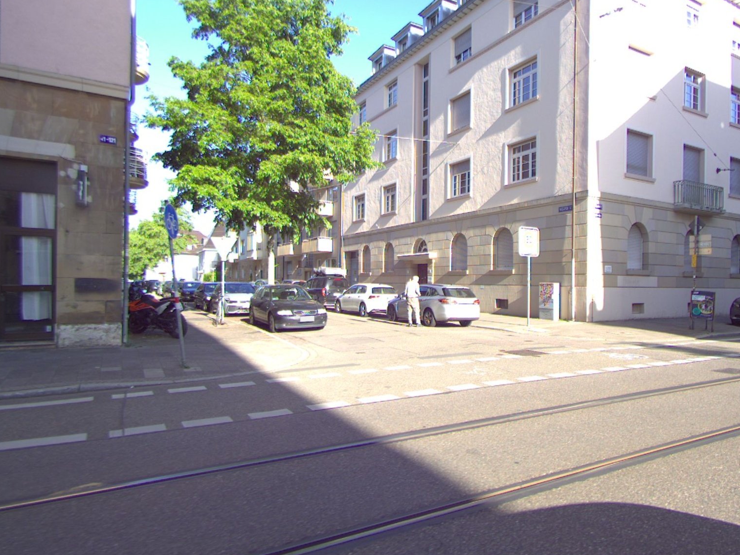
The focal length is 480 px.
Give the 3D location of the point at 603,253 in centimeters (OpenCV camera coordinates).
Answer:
(890, -87, 1791)

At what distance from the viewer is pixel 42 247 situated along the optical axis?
1033cm

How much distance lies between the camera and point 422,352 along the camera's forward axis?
32.4 ft

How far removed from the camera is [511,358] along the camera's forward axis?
910 cm

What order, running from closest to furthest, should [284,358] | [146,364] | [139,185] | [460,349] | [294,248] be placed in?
1. [146,364]
2. [284,358]
3. [460,349]
4. [139,185]
5. [294,248]

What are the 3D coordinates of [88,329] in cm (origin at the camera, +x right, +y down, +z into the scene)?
(-582, 103, 1027)

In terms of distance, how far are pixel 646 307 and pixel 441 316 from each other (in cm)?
924

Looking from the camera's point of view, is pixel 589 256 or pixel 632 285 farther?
pixel 632 285

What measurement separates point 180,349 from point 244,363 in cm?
204

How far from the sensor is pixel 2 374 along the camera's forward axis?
7.54 meters

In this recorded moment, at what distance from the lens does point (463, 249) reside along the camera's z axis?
79.5 ft

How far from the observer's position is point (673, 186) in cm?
2003

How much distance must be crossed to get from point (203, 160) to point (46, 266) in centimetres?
898

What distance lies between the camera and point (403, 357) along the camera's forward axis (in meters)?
9.21

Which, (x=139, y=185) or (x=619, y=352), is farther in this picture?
(x=139, y=185)

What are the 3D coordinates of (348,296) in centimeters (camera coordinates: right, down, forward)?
(-95, 84, 2254)

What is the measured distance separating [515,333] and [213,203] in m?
10.9

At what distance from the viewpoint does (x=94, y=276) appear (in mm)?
10308

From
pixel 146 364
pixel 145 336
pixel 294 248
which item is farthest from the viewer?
pixel 294 248

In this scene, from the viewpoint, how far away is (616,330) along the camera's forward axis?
14.1 meters

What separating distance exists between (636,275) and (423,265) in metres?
11.7

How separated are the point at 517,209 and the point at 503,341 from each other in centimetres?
1033

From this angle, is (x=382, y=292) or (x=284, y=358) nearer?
(x=284, y=358)
